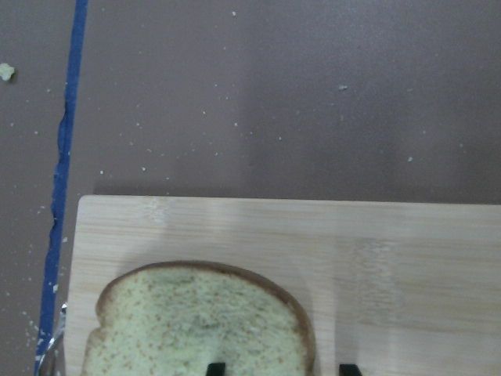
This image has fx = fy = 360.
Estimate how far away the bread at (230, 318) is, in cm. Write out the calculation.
True size: about 10.0 cm
Endpoints: (98, 318), (308, 318)
Size in pixels = 308 - 98 = 210 px
Depth = focal length * true size / size in pixels = 360 * 10.0 / 210 = 17.1 cm
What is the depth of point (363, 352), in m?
0.161
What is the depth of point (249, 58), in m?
0.210
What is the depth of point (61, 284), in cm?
22.0
